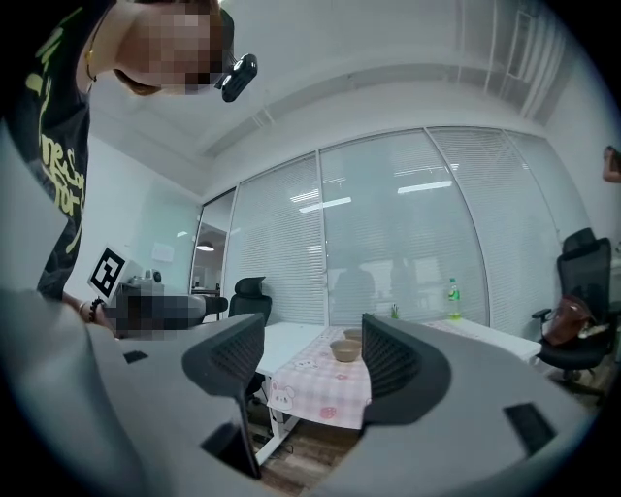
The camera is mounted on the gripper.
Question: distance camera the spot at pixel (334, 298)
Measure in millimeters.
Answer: 943 millimeters

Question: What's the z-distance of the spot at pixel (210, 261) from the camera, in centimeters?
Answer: 186.7 centimeters

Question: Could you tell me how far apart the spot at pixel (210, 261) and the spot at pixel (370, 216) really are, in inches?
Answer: 83.1 inches

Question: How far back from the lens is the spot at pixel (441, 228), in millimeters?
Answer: 768 millimeters

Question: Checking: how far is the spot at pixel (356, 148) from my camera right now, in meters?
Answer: 1.180 meters

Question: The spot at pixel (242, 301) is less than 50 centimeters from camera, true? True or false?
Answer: false

